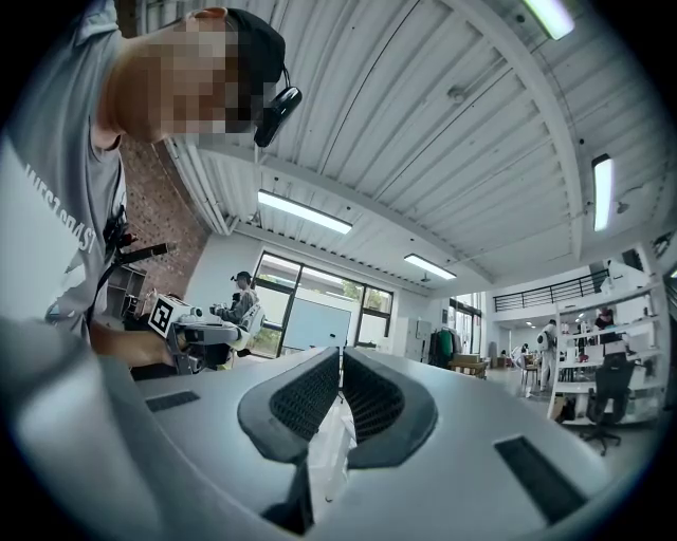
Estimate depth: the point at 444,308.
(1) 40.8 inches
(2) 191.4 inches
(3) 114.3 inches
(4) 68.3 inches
(2) 191.4 inches
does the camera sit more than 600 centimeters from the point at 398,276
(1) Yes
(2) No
(2) No
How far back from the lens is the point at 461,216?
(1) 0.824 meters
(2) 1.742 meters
(2) 1.742 meters
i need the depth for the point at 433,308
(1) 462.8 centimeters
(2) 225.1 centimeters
(1) 462.8 centimeters
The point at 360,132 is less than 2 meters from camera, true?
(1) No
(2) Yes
(2) Yes
